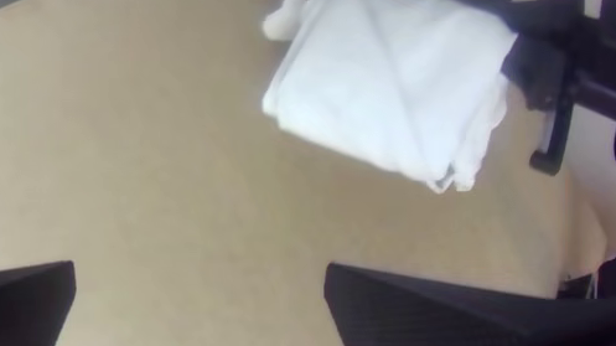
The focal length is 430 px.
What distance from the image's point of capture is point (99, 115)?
12.01 inches

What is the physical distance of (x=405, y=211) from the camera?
0.422 meters

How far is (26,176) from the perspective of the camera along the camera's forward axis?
0.259m

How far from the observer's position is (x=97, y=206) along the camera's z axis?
0.915 feet

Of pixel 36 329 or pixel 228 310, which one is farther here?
pixel 228 310

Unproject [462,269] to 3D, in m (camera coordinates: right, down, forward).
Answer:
(0.172, 0.102, 0.436)

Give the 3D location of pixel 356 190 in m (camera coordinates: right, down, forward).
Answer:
(0.046, 0.016, 0.401)

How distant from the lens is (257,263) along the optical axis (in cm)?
32.4

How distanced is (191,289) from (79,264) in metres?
0.082

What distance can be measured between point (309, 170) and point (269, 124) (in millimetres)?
54

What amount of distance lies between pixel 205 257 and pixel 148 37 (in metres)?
0.205

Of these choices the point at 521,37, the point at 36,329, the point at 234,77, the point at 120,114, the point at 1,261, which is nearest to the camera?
the point at 36,329

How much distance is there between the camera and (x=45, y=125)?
280 mm

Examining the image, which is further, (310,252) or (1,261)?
(310,252)

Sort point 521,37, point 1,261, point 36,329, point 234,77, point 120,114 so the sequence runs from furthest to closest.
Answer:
point 234,77, point 120,114, point 521,37, point 1,261, point 36,329

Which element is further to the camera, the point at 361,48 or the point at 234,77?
the point at 234,77

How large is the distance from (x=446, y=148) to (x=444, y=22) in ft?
0.284

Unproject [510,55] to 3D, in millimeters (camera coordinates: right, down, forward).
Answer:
(144, -77, 265)

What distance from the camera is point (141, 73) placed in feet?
1.107

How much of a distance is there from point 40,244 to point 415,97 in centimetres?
27.8

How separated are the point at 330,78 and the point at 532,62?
0.478 ft

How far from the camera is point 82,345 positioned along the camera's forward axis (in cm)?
23.8

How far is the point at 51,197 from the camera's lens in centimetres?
26.4
